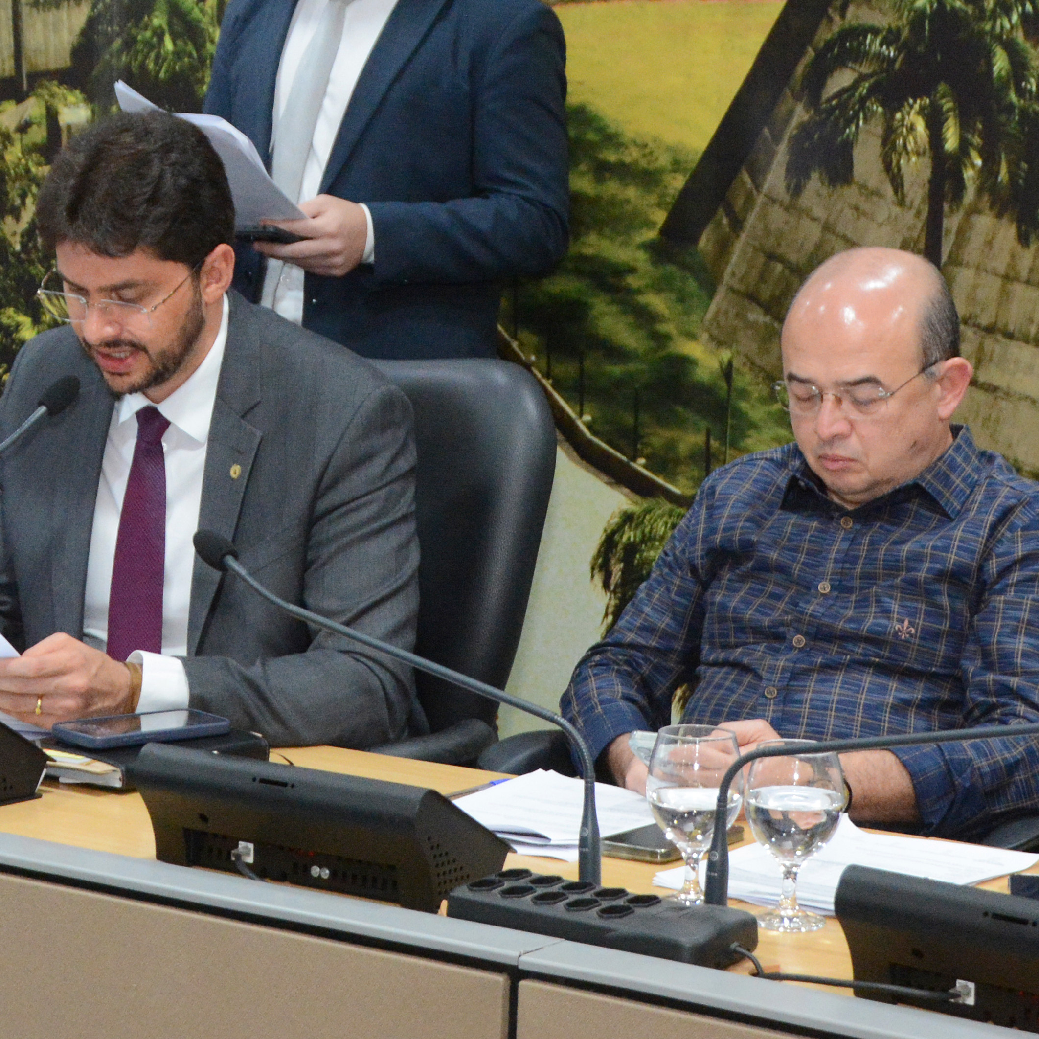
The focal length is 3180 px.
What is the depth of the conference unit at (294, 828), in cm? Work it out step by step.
Edges: (126, 779), (508, 854)
Real size ≈ 29.7 cm
Apparent size = sqrt((508 - 126)^2 + (854 - 779)^2) = 389 px
Distance = focal length * real size / apparent size = 3180 * 29.7 / 389 = 242.8 cm
